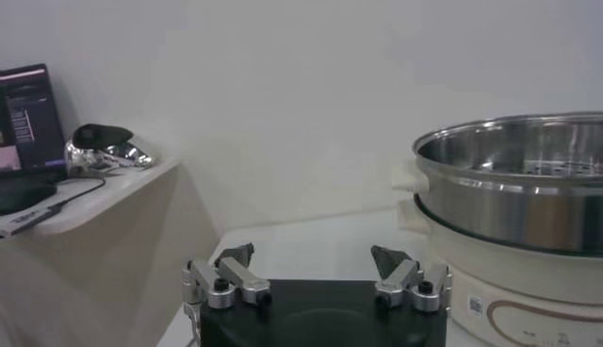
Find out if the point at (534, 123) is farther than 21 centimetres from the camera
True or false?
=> true
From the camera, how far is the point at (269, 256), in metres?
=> about 0.643 metres
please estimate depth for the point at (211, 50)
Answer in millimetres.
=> about 658 millimetres
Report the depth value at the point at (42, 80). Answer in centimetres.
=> about 66.8 centimetres
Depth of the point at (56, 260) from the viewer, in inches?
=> about 32.4 inches
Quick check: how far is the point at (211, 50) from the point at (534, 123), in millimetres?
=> about 609 millimetres
